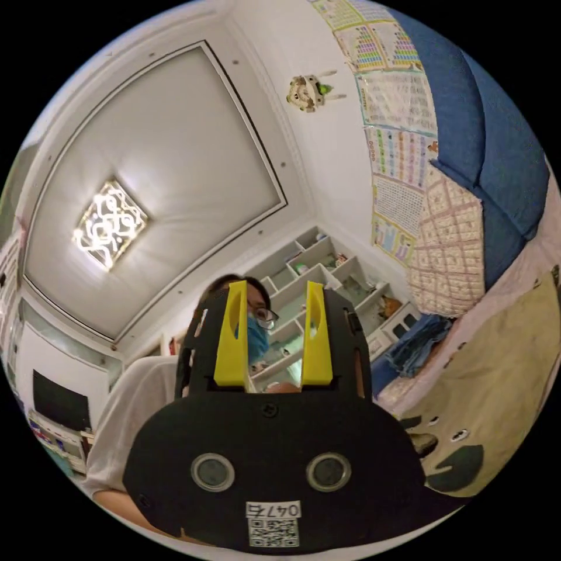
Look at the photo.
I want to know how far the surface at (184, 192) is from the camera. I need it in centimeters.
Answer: Somewhere near 208 cm.
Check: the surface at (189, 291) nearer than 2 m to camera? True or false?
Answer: false
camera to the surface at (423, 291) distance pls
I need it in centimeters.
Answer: The surface at (423, 291) sits about 110 cm away.
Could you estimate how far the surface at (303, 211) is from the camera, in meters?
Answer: That's 3.21 m.
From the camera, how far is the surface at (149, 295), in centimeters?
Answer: Roughly 277 cm from the viewpoint.
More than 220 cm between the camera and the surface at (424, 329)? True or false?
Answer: false
